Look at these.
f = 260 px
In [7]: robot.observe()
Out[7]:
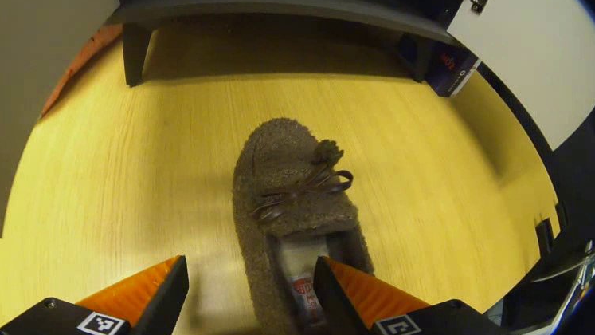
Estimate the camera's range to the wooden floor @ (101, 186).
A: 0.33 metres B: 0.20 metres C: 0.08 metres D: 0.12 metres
B
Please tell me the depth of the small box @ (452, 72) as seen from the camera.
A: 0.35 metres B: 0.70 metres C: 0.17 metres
A
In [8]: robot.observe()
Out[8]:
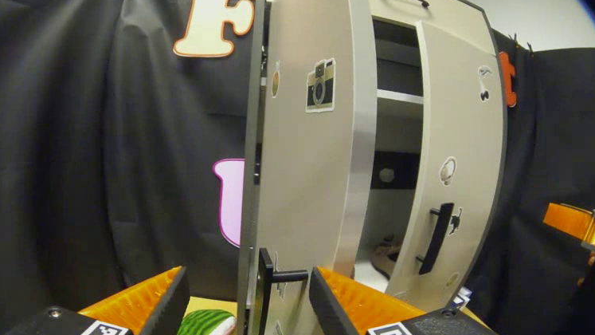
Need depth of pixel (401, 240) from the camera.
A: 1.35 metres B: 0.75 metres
B
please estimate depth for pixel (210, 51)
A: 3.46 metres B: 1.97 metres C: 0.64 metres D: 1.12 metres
C
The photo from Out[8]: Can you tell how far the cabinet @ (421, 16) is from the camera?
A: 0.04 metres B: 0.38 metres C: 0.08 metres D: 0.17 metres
B
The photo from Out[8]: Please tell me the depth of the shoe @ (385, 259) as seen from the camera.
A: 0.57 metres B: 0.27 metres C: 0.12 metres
A
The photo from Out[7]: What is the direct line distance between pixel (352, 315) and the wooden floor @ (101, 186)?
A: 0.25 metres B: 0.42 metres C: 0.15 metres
A
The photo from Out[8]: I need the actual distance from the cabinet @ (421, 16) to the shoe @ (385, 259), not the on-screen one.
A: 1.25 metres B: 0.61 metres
B
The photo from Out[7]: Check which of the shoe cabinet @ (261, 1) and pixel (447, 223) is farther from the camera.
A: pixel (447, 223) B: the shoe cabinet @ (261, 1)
A
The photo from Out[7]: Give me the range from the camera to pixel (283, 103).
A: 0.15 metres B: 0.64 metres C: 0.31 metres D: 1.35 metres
C
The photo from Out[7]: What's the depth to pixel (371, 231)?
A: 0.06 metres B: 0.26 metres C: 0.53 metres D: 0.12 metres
B
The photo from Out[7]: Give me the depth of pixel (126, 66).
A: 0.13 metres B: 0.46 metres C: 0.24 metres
C
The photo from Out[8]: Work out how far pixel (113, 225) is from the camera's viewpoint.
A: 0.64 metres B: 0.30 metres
A
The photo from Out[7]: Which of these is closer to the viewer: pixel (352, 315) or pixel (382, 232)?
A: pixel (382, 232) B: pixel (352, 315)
B
